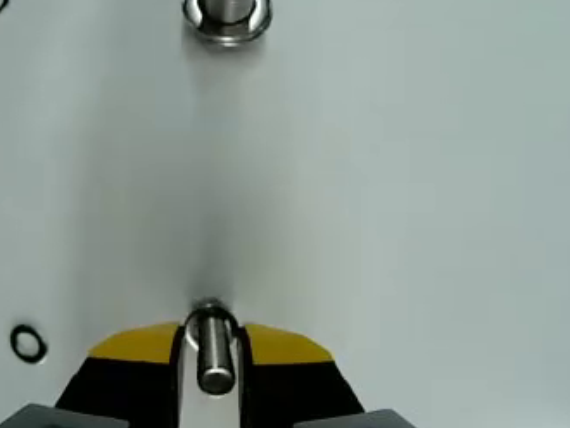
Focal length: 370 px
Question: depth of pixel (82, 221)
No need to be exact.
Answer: Roughly 13 centimetres.

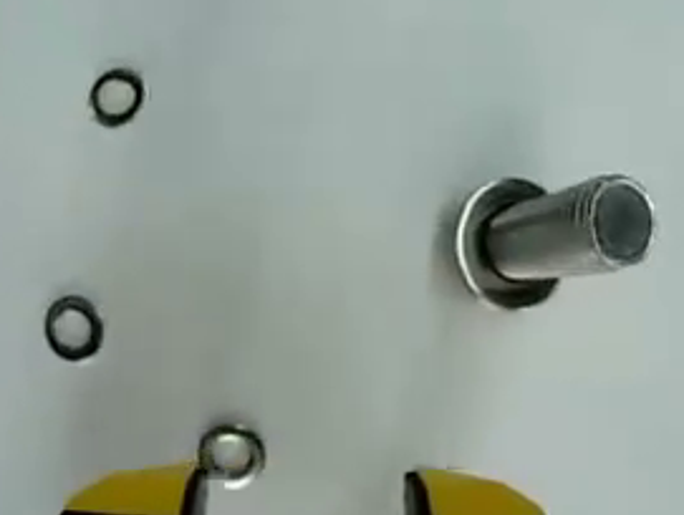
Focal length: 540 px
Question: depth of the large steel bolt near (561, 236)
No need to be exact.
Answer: Roughly 10 centimetres.

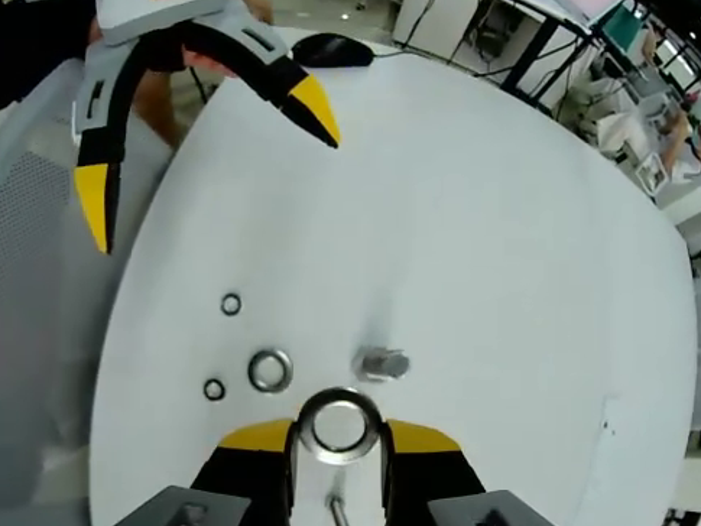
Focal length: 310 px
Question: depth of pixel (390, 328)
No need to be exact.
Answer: Roughly 25 centimetres.

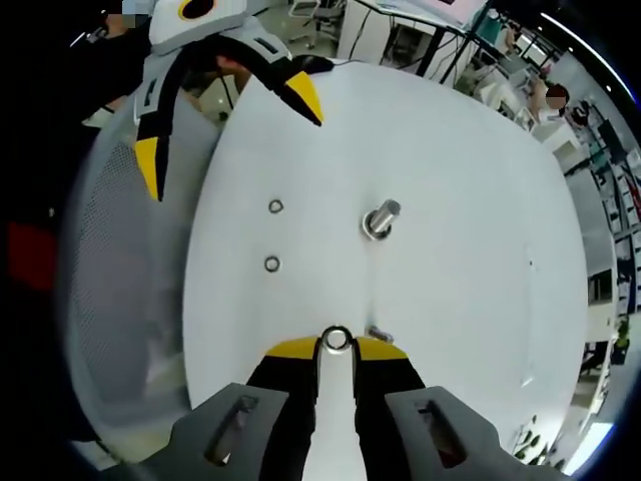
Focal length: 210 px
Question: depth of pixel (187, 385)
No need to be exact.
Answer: Roughly 18 centimetres.

